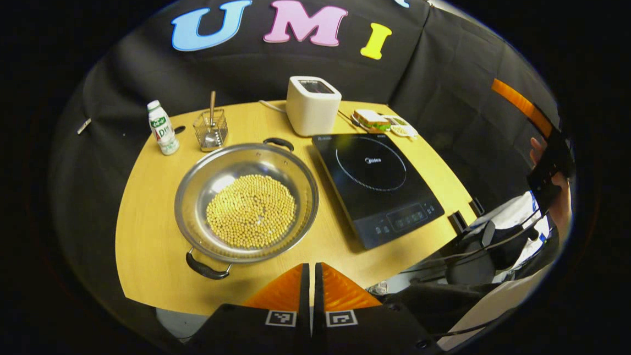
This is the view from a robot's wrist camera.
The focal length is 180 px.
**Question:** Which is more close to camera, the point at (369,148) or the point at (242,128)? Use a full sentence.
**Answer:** Weighing the point at (369,148) against the point at (242,128) for camera distance, the nearer is the point at (369,148).

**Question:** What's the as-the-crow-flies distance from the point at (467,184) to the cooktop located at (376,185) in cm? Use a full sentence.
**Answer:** Between the point at (467,184) and the cooktop located at (376,185), the distance is 110 centimetres.

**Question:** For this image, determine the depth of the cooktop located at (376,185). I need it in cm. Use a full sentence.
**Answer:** The cooktop located at (376,185) sits 37 centimetres from the camera.

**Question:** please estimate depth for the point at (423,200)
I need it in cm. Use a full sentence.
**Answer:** In camera coordinates, the point at (423,200) has a depth of 35 centimetres.

